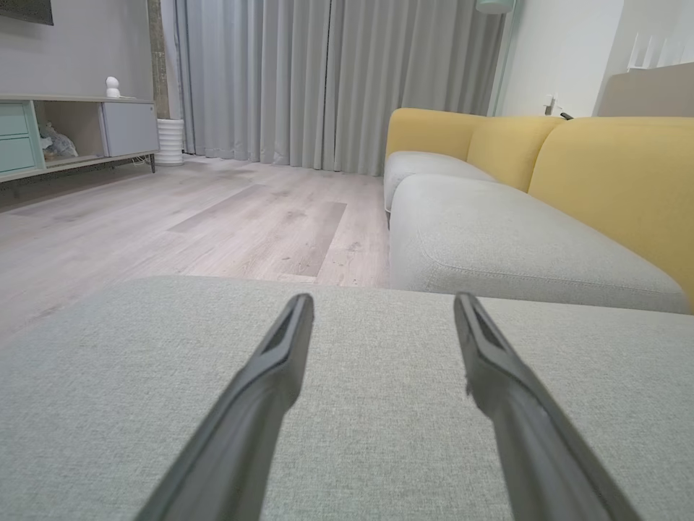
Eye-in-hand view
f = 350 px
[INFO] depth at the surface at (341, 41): 3259 millimeters
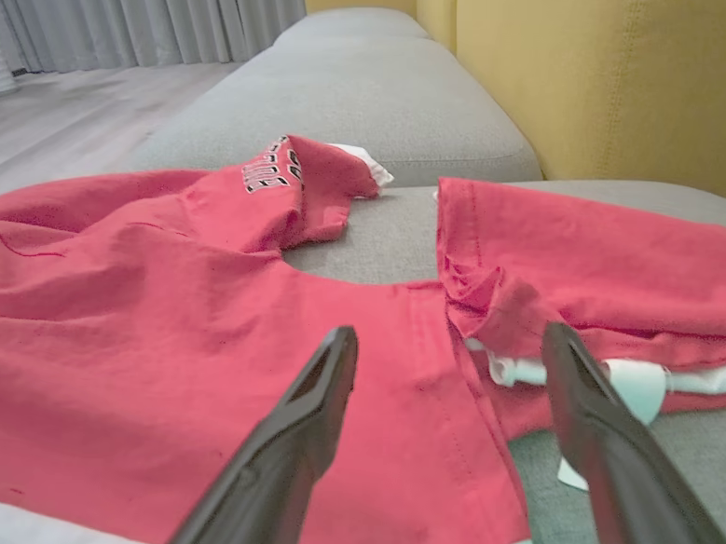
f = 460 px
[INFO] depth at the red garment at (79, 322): 215 millimeters
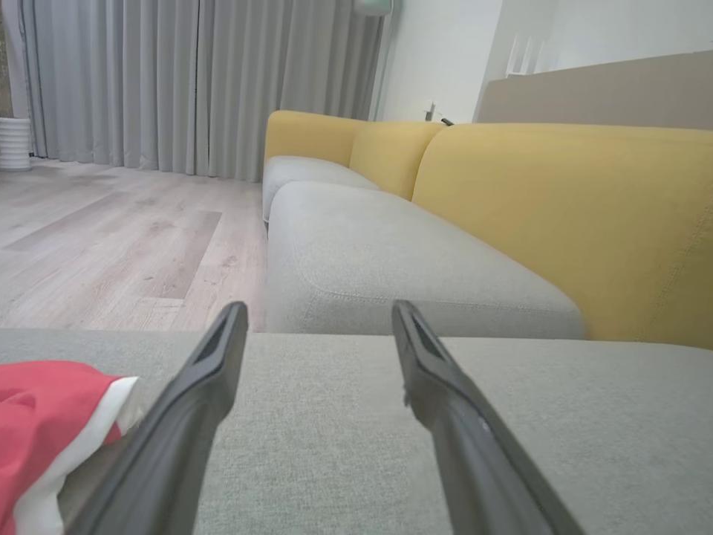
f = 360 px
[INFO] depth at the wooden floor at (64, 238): 1368 millimeters
